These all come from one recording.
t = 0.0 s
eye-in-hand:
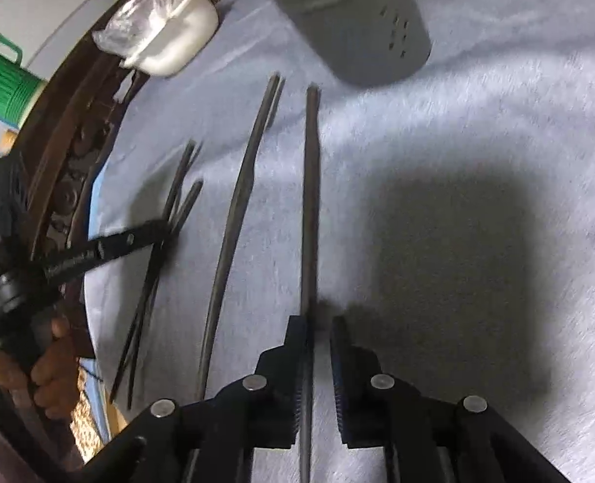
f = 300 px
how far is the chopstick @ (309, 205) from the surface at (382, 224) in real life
4.5 centimetres

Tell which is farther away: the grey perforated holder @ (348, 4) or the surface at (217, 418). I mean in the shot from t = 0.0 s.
the grey perforated holder @ (348, 4)

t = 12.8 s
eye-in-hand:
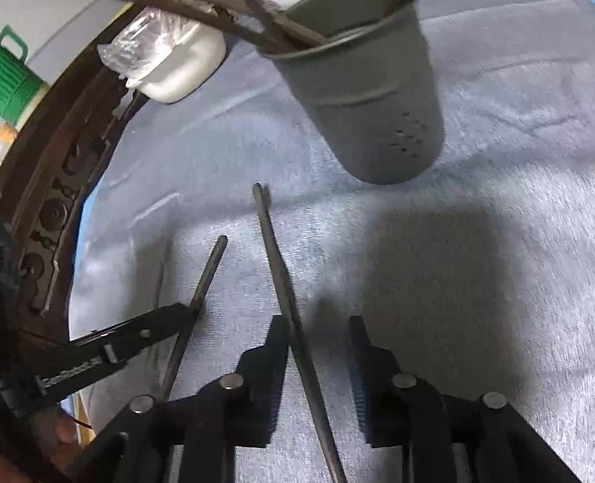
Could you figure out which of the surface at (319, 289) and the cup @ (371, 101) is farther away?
the surface at (319, 289)

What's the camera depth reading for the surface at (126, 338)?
12.7 centimetres

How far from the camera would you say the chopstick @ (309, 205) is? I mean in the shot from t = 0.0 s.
16.7 centimetres

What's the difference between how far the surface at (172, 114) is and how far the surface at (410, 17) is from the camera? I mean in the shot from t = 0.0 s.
21.9 centimetres

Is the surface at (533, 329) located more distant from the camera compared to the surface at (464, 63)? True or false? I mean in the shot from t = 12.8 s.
false

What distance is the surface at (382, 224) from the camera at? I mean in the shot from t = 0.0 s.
14.0 centimetres

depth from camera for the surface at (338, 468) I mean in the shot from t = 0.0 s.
11.3 centimetres

